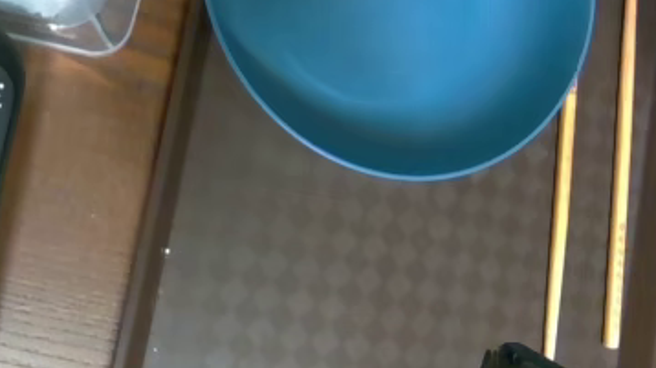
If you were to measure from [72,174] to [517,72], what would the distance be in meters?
0.24

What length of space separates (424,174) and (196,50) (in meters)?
0.13

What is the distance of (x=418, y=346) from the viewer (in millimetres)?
337

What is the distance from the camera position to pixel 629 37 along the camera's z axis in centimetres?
39.2

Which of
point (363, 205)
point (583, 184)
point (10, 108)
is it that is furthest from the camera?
point (583, 184)

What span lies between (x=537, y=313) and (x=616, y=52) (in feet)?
0.54

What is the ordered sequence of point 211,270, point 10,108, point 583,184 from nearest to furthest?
point 10,108, point 211,270, point 583,184

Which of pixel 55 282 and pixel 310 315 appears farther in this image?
pixel 310 315

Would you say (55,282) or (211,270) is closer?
(55,282)

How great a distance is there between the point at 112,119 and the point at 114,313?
0.10 metres

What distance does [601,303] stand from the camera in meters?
0.38

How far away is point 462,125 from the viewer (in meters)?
0.33

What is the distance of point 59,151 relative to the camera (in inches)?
10.75

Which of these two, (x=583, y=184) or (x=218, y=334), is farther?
(x=583, y=184)

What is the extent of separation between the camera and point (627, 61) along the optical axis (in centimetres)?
39.1

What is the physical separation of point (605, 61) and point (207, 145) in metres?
0.25

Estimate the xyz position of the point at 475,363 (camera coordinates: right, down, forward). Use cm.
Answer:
(7.9, 9.9, 34.9)

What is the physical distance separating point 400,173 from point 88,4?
0.537ft

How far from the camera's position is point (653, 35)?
39.8cm

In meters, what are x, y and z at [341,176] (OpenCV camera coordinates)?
(0.006, -0.004, 0.324)

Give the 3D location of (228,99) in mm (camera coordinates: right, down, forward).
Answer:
(-52, -44, 303)

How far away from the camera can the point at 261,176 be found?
0.31 meters

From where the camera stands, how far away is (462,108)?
1.096ft
